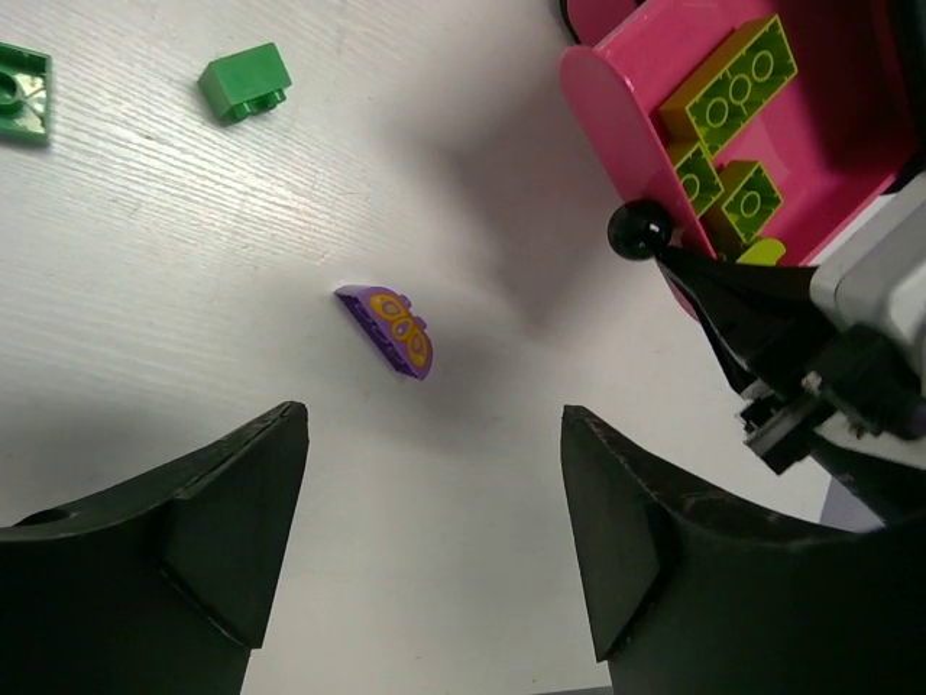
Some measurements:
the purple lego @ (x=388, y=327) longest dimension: 2.4 in
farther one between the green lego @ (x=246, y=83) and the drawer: the drawer
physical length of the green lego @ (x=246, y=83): 1.6 in
